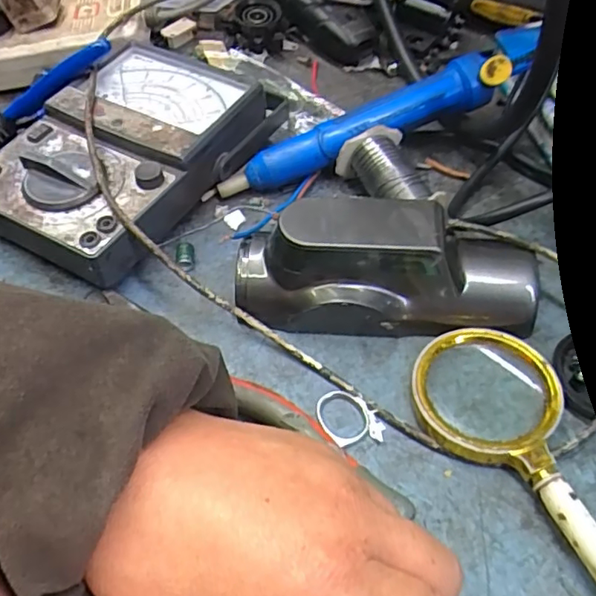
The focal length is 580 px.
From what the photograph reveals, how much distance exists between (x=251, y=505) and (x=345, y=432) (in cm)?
10.4

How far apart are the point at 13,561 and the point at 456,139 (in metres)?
0.35

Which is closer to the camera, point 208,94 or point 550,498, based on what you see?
point 550,498

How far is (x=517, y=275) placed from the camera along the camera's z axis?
0.30 metres

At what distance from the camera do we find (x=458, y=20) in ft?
1.48

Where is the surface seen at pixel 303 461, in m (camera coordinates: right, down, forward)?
(0.002, 0.058, 0.206)

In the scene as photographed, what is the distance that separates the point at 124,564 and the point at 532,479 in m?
0.17

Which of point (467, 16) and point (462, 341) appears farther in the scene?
point (467, 16)

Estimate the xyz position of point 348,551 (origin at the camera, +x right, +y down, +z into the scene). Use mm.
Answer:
(16, 77, 178)

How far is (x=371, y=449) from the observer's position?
0.28 m

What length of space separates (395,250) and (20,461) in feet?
0.59

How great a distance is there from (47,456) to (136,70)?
30.4 centimetres

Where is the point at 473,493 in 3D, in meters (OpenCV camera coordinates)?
(0.078, 0.087, 0.260)

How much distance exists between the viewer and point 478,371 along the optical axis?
29.0cm

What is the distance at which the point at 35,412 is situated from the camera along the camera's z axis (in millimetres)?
181

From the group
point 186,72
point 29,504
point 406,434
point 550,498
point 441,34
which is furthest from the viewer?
point 441,34

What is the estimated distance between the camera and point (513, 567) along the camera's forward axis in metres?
0.24

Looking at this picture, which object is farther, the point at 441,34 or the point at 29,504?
the point at 441,34

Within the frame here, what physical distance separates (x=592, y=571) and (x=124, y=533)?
17.6 cm

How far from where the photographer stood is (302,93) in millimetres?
420

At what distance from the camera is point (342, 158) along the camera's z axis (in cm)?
36.1

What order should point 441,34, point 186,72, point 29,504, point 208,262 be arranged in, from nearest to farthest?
1. point 29,504
2. point 208,262
3. point 186,72
4. point 441,34

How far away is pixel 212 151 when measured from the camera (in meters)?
0.35
